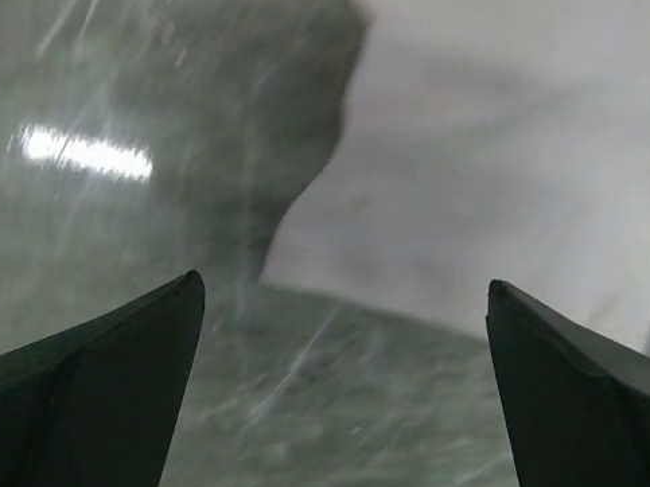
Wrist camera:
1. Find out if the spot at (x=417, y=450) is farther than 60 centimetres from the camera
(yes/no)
No
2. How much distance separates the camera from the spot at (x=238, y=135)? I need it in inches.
About 7.2 inches from the camera.
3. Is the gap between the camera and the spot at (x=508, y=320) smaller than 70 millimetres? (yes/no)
No
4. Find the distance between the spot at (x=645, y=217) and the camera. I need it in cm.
About 22.0 centimetres.
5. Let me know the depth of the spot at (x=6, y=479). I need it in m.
Looks like 0.074 metres.
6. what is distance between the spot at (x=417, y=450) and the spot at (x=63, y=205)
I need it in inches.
Approximately 7.4 inches.
